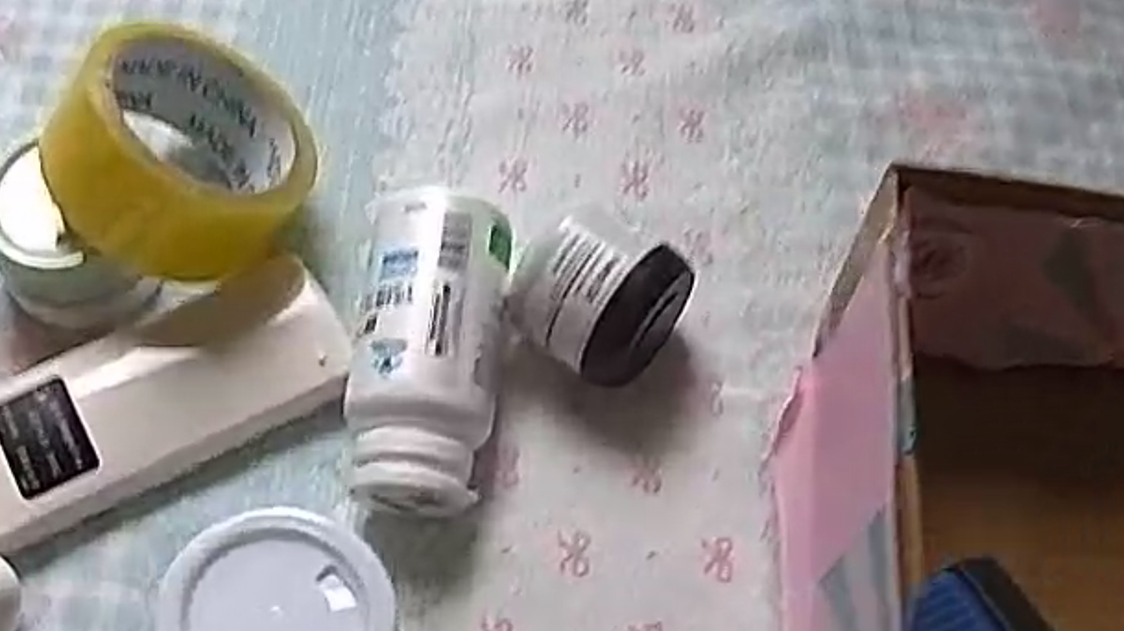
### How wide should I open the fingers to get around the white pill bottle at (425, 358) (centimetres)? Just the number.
4.7

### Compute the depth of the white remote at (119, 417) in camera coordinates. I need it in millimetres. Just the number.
378

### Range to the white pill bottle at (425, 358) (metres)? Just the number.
0.360

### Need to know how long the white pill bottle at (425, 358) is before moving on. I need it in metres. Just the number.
0.110

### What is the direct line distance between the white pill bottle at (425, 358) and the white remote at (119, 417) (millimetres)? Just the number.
109

